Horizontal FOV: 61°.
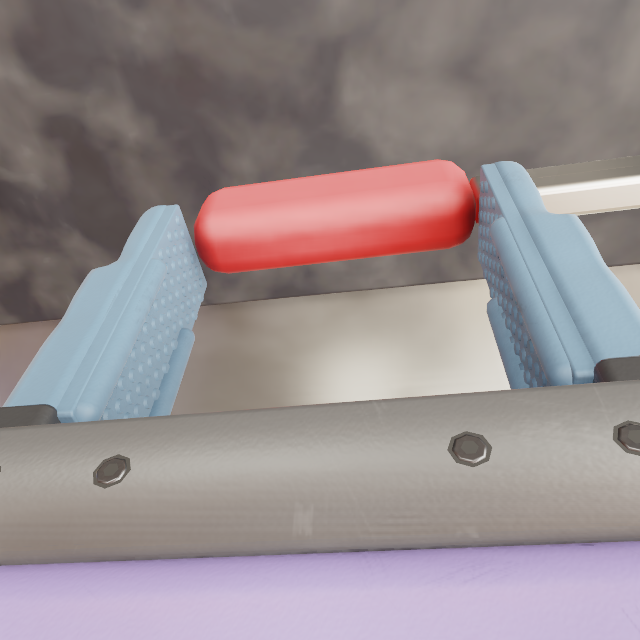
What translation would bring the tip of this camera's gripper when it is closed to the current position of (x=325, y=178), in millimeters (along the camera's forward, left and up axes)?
(4, 2, 15)

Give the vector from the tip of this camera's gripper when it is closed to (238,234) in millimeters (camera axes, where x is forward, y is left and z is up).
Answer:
(-4, 25, -2)

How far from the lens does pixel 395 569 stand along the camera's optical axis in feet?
0.168

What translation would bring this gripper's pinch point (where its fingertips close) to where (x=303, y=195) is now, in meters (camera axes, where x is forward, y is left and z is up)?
(-0.003, 0.008, 0.009)

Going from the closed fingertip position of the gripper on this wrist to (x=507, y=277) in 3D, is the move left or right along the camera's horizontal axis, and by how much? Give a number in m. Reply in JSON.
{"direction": "right", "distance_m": 0.034}

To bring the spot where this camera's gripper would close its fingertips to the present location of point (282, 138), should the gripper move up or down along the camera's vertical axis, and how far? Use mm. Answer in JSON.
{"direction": "up", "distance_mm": 65}

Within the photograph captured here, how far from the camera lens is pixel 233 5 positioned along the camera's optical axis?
0.758ft

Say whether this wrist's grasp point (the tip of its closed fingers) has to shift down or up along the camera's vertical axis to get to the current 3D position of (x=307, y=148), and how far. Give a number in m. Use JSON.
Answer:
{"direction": "up", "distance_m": 0.061}

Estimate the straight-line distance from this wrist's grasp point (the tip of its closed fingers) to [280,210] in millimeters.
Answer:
16

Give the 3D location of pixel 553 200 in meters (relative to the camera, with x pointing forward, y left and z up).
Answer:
(0.143, -0.062, 0.032)

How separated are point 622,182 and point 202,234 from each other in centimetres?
11.2

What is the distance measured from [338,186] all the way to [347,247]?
17 mm

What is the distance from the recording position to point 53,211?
0.981 ft

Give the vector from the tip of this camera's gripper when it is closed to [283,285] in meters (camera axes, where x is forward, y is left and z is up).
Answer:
(0.174, 0.025, -0.005)

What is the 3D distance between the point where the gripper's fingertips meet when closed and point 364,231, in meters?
0.011

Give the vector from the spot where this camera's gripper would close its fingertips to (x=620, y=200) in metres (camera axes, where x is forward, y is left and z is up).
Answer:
(-0.009, -0.076, 0.006)

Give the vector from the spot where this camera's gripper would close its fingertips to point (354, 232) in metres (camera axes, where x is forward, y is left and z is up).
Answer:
(-0.007, -0.006, -0.002)

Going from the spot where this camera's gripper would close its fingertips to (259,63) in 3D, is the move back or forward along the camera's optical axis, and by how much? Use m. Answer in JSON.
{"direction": "forward", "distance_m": 0.094}

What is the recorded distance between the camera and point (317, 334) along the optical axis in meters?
0.360
